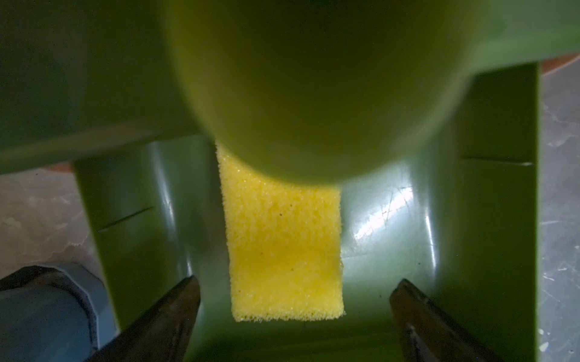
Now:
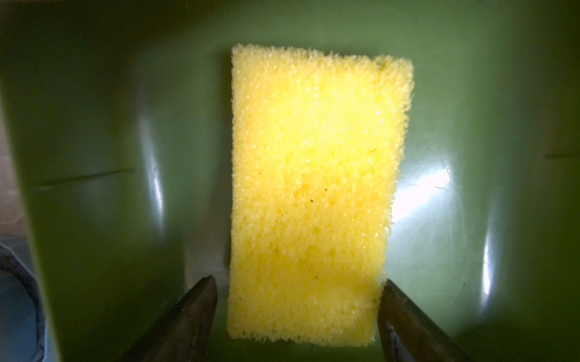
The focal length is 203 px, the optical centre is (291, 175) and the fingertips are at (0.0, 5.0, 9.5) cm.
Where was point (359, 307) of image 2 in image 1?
[328, 287]
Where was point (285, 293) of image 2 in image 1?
[271, 284]
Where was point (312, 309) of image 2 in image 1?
[293, 293]
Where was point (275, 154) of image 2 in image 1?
[250, 185]
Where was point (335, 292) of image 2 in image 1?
[308, 279]
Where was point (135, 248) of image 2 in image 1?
[162, 262]
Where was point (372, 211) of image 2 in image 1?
[326, 217]
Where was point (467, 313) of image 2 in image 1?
[426, 289]
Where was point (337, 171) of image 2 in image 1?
[296, 191]
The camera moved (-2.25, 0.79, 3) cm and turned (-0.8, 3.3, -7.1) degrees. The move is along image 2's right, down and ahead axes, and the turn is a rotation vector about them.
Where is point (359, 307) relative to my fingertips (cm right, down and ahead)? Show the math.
Same point in image 1: (328, 287)
Lens distortion: small
With the camera's turn undone = (328, 287) rotated by (0.8, -3.3, 7.1) degrees = (302, 286)
Shift in x = 302 - 359 = -57 px
Pixels from centre = 302 - 291 = 11 px
Depth = (focal length × move right - pixels from centre × move ahead) / shift = (203 × (-2.25) - 11 × 3) / (-57) = (-456.75 - 33) / (-57) = -489.75 / (-57) = 8.6 cm
Right of the camera ≈ 2.9 cm
Down from the camera ≈ 5.2 cm
From the fingertips = (right, down, depth) - fingertips = (2.9, 5.2, 8.6) - (0.0, 5.0, 9.5) = (2.9, 0.2, -0.9) cm
Between the fingers? maybe
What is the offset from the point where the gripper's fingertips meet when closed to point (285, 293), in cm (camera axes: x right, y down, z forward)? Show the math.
Same point in image 1: (271, 284)
Lens distortion: small
With the camera's turn undone = (271, 284) rotated by (0.8, -3.3, 7.1) degrees = (246, 277)
Shift in x = 246 - 285 = -39 px
Pixels from centre = 246 - 291 = -45 px
Depth = (focal length × move right - pixels from centre × move ahead) / shift = (203 × (-2.25) - (-45) × 3) / (-39) = (-456.75 - (-135)) / (-39) = -321.75 / (-39) = 8.2 cm
Right of the camera ≈ -0.3 cm
Down from the camera ≈ 4.5 cm
From the fingertips = (right, down, depth) - fingertips = (-0.3, 4.5, 8.2) - (0.0, 5.0, 9.5) = (-0.3, -0.5, -1.3) cm
Between the fingers? maybe
